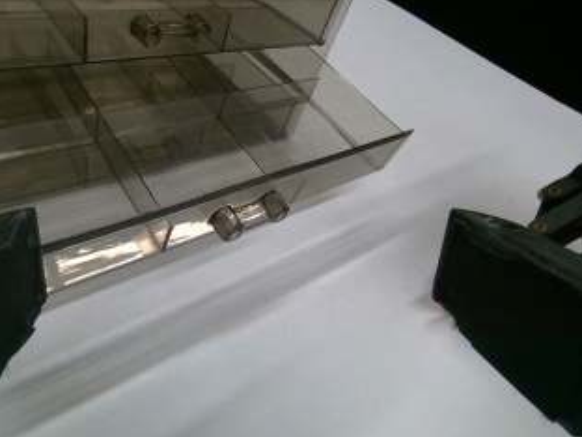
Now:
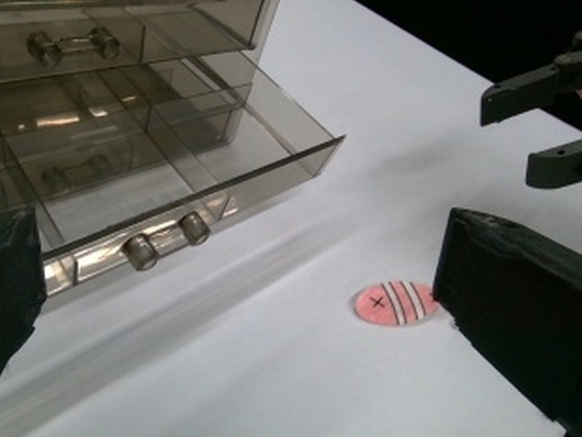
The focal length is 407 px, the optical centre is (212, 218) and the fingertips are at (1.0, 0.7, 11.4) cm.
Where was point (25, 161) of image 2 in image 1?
[119, 135]
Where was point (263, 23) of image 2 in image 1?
[335, 20]
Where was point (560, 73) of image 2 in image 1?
out of view
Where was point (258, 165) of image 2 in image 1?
[325, 153]
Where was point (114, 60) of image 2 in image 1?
[202, 46]
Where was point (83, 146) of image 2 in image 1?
[163, 127]
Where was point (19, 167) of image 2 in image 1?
[115, 140]
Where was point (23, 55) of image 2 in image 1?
[125, 35]
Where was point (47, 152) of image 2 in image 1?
[134, 129]
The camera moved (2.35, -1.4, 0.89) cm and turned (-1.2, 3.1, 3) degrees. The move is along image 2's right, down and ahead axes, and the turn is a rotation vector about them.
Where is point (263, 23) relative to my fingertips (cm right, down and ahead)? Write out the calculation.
Same point in image 1: (335, 20)
Lens distortion: small
Without the rotation = (335, 20) rotated by (1.2, -3.1, -3) degrees = (302, 7)
Parallax in x = 302 - 263 = 39 px
Pixels from centre = 302 - 212 = 90 px
Depth = (focal length * move right - pixels from centre * move ahead) / parallax = (407 * 2.35 - 90 * 0.89) / 39 = (956.45 - 80.1) / 39 = 876.35 / 39 = 22.5 cm
Right of the camera = (x - centre x) * depth / focal length = (263 - 212) * 22.5 / 407 = 2.8 cm
Down from the camera = (y - centre y) * depth / focal length = (23 - 218) * 22.5 / 407 = -10.8 cm
From the fingertips = (right, down, depth) - fingertips = (2.8, -10.8, 22.5) - (1.0, 0.7, 11.4) = (1.8, -11.5, 11.1) cm
Would the fingertips close on that exact spot? no
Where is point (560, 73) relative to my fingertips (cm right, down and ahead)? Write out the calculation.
Same point in image 1: out of view, so can't triangulate
Depth ≈ 23.1 cm
Right of the camera ≈ 20.0 cm
Down from the camera ≈ -8.3 cm
From the fingertips = (right, down, depth) - fingertips = (20.0, -8.3, 23.1) - (1.0, 0.7, 11.4) = (19.0, -9.0, 11.7) cm
Would the fingertips close on that exact spot? no
